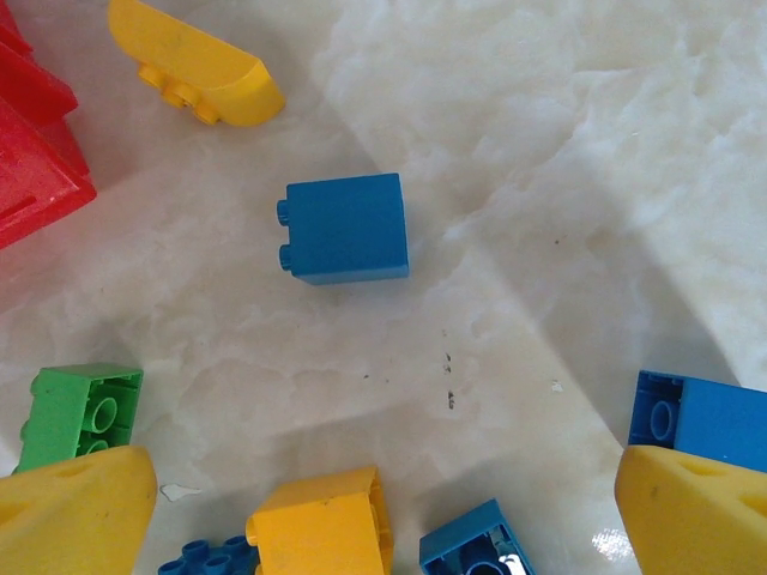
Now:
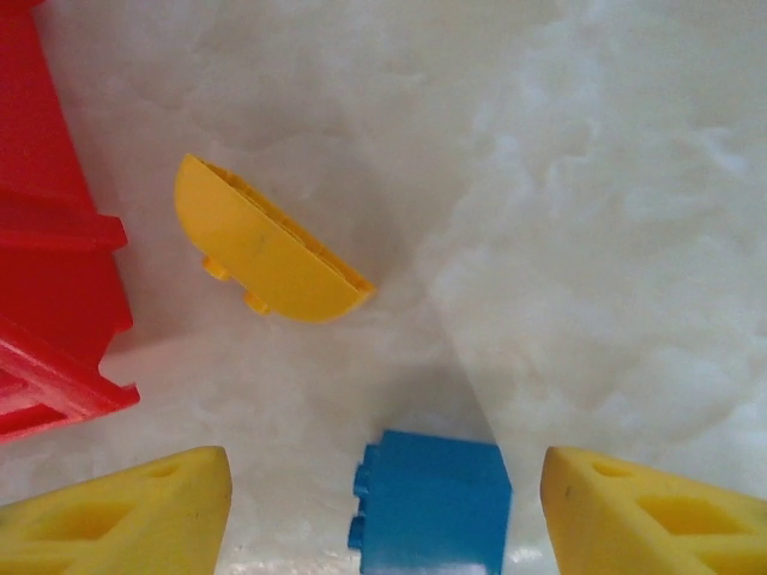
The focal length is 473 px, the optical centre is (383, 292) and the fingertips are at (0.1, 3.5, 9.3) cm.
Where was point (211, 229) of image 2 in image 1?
[138, 36]
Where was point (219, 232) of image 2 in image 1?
[146, 39]
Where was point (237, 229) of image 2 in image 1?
[159, 33]
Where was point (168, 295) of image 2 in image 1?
[118, 144]
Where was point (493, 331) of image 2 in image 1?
[379, 112]
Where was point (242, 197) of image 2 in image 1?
[158, 12]
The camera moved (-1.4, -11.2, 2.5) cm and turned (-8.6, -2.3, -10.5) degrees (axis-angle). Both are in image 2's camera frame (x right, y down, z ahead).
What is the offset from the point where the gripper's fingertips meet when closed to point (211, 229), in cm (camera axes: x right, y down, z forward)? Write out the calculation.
Same point in image 1: (138, 36)
Lens distortion: small
With the camera's turn undone = (138, 36) rotated by (8.6, 2.3, 10.5) degrees = (198, -103)
Parallax in y = -103 − 229 = -332 px
Pixels from centre = -103 − 292 = -395 px
Depth = (focal length × move down − pixels from centre × move ahead) / parallax = (473 × (-11.2) − (-395) × 2.5) / (-332) = (-5297.6 − (-987.5)) / (-332) = -4310.1 / (-332) = 13.0 cm
Right of the camera = (x − centre x) × depth / focal length = (211 − 383) × 13.0 / 473 = -4.7 cm
Down from the camera = (y − centre y) × depth / focal length = (229 − 292) × 13.0 / 473 = -1.7 cm
From the fingertips = (right, down, depth) − fingertips = (-4.7, -1.7, 13.0) − (0.1, 3.5, 9.3) = (-4.8, -5.2, 3.7) cm
If I closed now, would that point be between the fingertips? no
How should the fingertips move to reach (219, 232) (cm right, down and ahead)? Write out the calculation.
Same point in image 1: (146, 39)
Lens distortion: small
With the camera's turn undone = (146, 39) rotated by (8.6, 2.3, 10.5) degrees = (206, -98)
Parallax in y = -98 − 232 = -330 px
Pixels from centre = -98 − 292 = -390 px
Depth = (focal length × move down − pixels from centre × move ahead) / parallax = (473 × (-11.2) − (-390) × 2.5) / (-330) = (-5297.6 − (-975)) / (-330) = -4322.6 / (-330) = 13.1 cm
Right of the camera = (x − centre x) × depth / focal length = (219 − 383) × 13.1 / 473 = -4.5 cm
Down from the camera = (y − centre y) × depth / focal length = (232 − 292) × 13.1 / 473 = -1.7 cm
From the fingertips = (right, down, depth) − fingertips = (-4.5, -1.7, 13.1) − (0.1, 3.5, 9.3) = (-4.6, -5.2, 3.8) cm
If I closed now, would that point be between the fingertips? no
